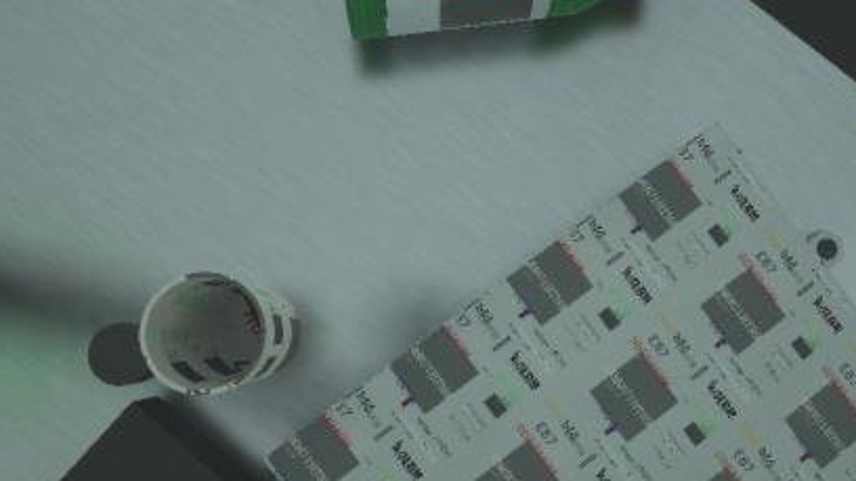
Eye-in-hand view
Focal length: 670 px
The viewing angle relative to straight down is 8°.
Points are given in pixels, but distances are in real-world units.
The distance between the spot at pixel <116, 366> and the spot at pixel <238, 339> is 5 centimetres.
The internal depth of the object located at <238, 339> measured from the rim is 7 centimetres.
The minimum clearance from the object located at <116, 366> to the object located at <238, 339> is 2 centimetres.
